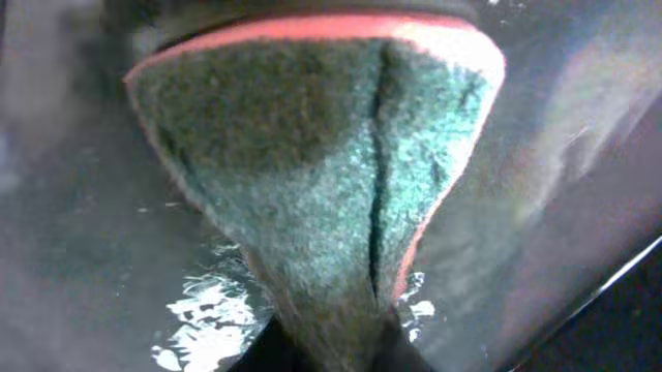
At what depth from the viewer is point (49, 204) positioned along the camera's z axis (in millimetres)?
71

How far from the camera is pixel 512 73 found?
6.8 centimetres

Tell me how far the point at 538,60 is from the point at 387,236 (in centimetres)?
4.8

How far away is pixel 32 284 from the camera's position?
8.1 centimetres

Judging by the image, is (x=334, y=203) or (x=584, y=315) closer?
(x=334, y=203)

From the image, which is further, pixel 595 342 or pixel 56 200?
pixel 595 342

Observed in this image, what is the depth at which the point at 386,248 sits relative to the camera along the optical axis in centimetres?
6.4

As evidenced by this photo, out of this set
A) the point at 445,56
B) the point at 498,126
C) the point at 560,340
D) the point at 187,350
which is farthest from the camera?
the point at 560,340

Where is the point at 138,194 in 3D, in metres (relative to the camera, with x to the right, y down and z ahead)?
(-0.042, 0.002, 0.072)

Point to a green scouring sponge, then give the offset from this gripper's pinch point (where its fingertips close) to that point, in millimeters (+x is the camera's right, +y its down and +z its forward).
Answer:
(309, 155), offset (-3, -39, -39)

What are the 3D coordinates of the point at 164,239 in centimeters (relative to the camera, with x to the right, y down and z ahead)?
(-3.9, 1.2, 7.9)

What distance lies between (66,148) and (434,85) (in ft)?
0.231

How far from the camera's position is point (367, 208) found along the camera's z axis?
0.201ft

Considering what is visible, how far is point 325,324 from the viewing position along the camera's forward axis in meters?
0.066

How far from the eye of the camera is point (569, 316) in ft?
0.374

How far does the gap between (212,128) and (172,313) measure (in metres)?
0.060

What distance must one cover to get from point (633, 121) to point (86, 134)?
0.390ft

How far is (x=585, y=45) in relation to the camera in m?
0.068
